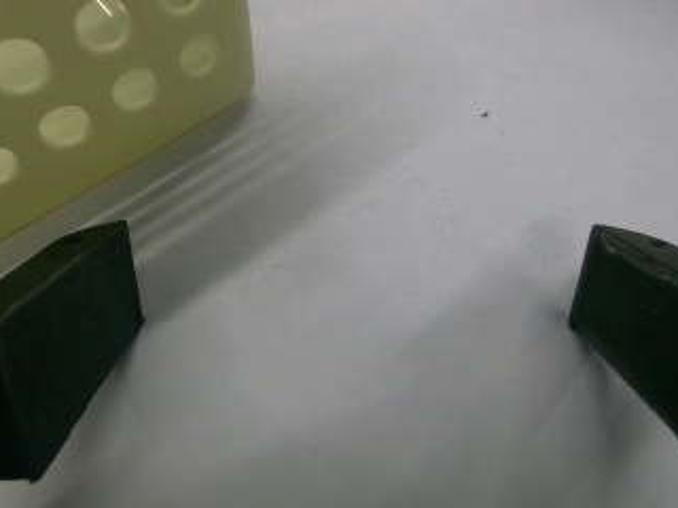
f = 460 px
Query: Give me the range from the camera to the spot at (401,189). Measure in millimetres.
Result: about 110 mm
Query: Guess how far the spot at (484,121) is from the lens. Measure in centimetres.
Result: about 11.9 cm
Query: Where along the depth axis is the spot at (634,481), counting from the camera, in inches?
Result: about 3.4 in
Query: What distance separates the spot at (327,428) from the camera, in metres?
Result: about 0.088 m
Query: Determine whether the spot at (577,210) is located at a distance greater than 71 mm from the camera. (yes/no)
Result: yes
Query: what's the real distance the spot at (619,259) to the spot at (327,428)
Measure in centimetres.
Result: about 5.8 cm
